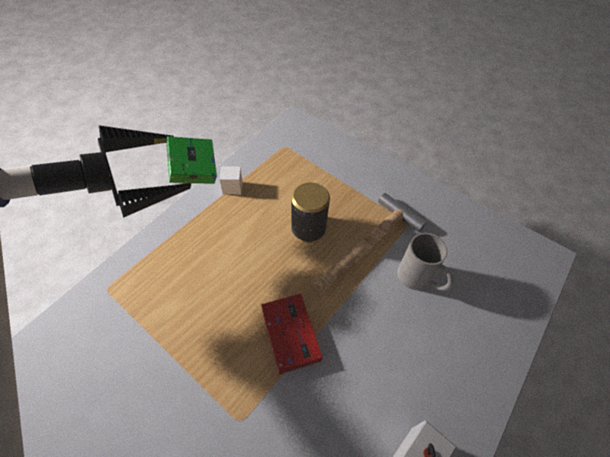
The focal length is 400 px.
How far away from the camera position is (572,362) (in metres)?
1.354

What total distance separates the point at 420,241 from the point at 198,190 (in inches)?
19.34

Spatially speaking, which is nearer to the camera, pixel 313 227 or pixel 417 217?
pixel 313 227

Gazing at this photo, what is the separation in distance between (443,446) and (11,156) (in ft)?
6.723

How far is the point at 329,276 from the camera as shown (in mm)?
760

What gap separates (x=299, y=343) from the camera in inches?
27.10

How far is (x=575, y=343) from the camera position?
1392 mm

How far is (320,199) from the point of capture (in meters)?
0.757

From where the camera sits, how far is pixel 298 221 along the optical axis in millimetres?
779

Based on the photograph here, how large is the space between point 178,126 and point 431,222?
146.8 cm

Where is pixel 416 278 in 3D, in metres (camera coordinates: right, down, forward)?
(0.207, 0.093, 0.743)

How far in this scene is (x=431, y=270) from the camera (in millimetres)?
715

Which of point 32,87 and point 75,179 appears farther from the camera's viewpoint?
point 32,87

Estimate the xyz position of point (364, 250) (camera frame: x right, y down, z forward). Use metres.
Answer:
(0.118, 0.045, 0.799)

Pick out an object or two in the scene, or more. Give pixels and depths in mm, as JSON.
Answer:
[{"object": "can", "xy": [309, 211], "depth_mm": 743}, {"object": "hammer", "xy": [370, 240], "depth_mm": 810}, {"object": "block", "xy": [231, 180], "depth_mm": 856}, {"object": "box", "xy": [290, 333], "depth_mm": 698}]

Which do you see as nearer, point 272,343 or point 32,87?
point 272,343

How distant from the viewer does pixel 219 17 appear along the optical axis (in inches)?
98.60

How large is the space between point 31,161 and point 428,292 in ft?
5.961
